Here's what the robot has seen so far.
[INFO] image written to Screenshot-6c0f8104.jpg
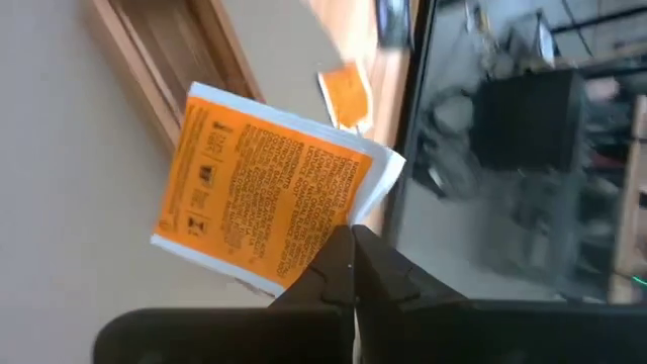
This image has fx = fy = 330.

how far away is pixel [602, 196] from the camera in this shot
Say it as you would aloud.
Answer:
two hundred thirty-seven centimetres
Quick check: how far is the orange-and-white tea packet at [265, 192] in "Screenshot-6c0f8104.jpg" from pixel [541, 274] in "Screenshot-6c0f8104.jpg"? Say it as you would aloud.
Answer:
two hundred sixty-eight centimetres
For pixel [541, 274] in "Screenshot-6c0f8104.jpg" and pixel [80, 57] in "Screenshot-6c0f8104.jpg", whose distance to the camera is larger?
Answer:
pixel [541, 274] in "Screenshot-6c0f8104.jpg"
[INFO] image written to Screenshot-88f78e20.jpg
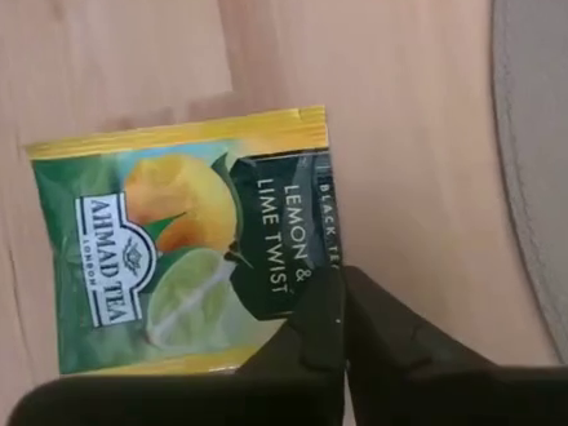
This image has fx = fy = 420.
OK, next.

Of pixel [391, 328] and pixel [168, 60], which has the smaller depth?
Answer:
pixel [391, 328]
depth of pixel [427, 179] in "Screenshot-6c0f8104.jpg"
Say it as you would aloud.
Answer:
one hundred twenty-seven centimetres
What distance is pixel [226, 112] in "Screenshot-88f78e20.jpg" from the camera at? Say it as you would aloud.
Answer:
nine centimetres
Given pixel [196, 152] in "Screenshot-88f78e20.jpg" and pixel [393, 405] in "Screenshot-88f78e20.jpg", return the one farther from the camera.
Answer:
pixel [196, 152] in "Screenshot-88f78e20.jpg"
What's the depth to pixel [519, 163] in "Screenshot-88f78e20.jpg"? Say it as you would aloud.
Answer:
eight centimetres
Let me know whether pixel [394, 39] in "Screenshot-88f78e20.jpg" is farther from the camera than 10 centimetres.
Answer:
nope
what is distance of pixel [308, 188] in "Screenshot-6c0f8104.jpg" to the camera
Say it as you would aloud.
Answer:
eleven centimetres
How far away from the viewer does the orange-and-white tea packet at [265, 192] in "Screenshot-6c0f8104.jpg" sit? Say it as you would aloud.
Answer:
eleven centimetres
